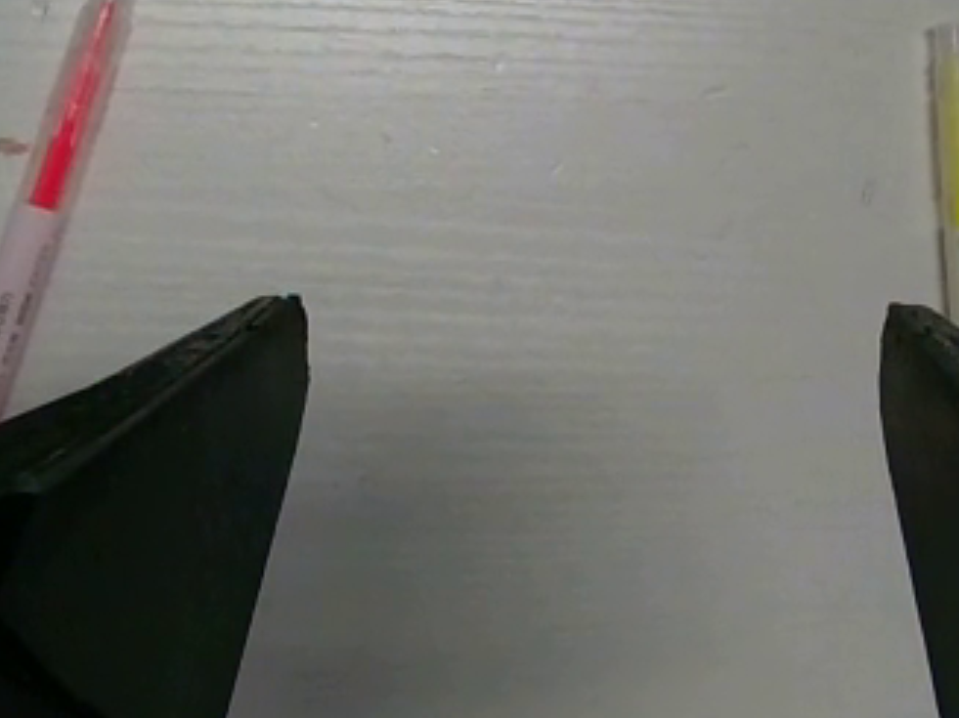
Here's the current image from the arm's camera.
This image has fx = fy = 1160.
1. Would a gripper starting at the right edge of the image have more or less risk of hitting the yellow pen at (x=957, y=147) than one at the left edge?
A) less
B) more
B)
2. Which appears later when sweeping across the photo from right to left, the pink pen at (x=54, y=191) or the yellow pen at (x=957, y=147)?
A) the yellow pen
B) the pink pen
B)
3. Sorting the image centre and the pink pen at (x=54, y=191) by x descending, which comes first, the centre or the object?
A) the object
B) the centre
B)
